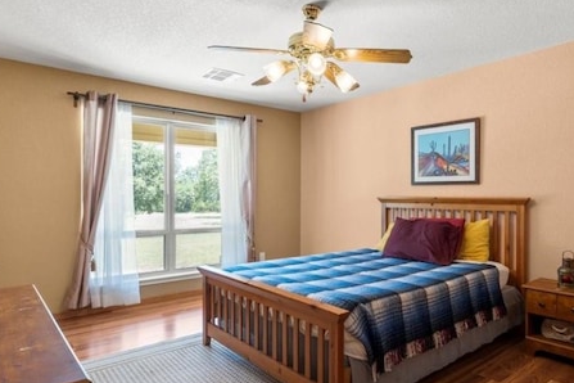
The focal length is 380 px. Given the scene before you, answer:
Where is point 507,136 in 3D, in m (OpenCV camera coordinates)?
(1.99, -0.49, 3.22)

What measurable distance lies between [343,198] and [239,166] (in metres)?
1.41

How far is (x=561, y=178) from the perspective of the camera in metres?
2.85

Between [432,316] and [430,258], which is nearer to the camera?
[432,316]

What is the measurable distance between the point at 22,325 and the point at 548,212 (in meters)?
3.46

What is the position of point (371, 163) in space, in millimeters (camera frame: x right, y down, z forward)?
(1047, -337, 4567)

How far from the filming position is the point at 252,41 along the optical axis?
3.10 meters

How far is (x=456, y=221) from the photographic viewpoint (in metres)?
3.34

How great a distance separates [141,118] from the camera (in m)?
4.53

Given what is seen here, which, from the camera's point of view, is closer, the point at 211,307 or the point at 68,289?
the point at 211,307

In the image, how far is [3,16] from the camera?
286cm

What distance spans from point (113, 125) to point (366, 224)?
299 cm

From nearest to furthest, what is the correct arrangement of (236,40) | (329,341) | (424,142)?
1. (329,341)
2. (236,40)
3. (424,142)

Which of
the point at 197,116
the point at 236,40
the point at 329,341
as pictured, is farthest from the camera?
the point at 197,116

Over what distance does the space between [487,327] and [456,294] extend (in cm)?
53

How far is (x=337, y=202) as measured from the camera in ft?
16.6

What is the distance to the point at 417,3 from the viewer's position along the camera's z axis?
2.35 m

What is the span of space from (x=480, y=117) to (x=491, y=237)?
3.70ft

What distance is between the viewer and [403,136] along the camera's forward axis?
416cm

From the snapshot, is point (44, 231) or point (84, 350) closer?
point (84, 350)

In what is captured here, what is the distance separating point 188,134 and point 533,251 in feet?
13.0

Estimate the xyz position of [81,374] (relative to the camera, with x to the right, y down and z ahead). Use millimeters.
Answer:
(-543, 491, 1081)

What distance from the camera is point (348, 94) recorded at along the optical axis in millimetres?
4621
